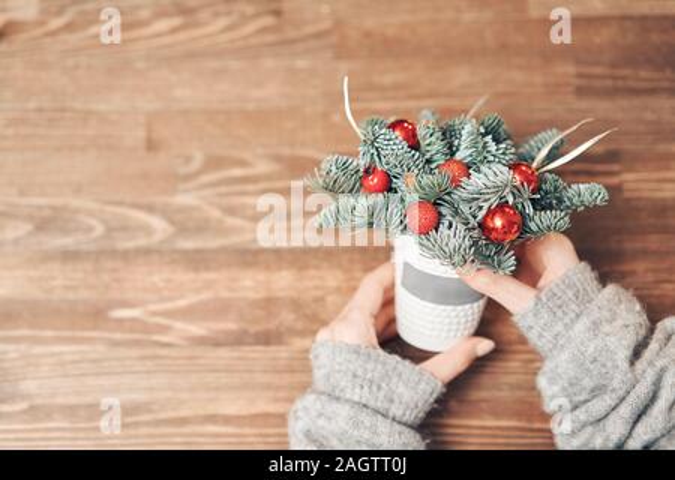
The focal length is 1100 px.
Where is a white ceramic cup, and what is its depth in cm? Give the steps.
Location: (432, 300)
Edge pixels: (396, 237), (456, 341)
Span in the image = √((456 − 396)² + (341 − 237)²) = 120 px
Physical span ≈ 9.9 cm
Distance = focal length × physical span ÷ span in the image = 1100 × 9.9 ÷ 120 = 90.8 cm
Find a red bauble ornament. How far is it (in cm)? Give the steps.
Location: (501, 224)
Edge pixels: (483, 230), (521, 216)
Span in the image = √((521 − 483)² + (230 − 216)²) = 40 px
Physical span ≈ 2.9 cm
Distance = focal length × physical span ÷ span in the image = 1100 × 2.9 ÷ 40 = 79.8 cm
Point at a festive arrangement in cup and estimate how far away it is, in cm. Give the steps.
Location: (455, 186)
Edge pixels: (308, 177), (608, 195)
Span in the image = √((608 − 308)² + (195 − 177)²) = 301 px
Physical span ≈ 22.2 cm
Distance = focal length × physical span ÷ span in the image = 1100 × 22.2 ÷ 301 = 81.1 cm
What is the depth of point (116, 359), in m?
1.021
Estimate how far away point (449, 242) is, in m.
0.801
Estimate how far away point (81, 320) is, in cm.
103.6
